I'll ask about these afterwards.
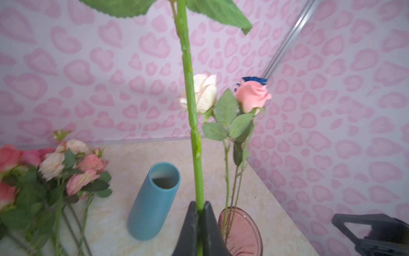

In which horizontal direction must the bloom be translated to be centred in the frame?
right

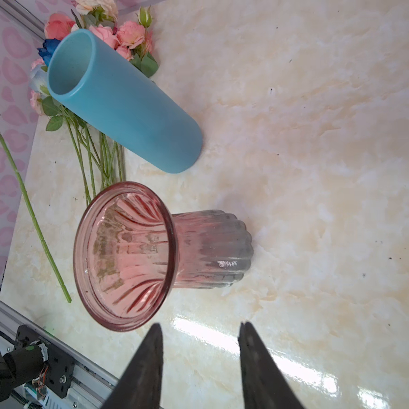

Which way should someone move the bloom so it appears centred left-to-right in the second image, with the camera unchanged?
right

